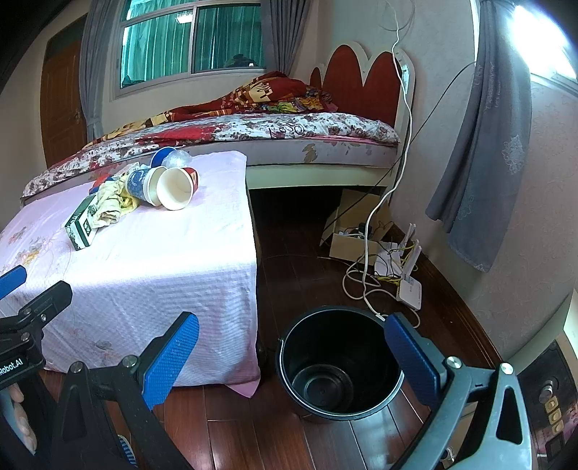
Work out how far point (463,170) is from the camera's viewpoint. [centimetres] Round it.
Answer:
48
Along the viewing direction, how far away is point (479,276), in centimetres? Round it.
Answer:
59
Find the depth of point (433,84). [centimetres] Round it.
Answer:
59
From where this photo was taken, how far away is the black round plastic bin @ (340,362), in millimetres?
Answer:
533
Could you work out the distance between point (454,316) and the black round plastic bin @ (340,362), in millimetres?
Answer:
532
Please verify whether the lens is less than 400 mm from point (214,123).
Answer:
nope
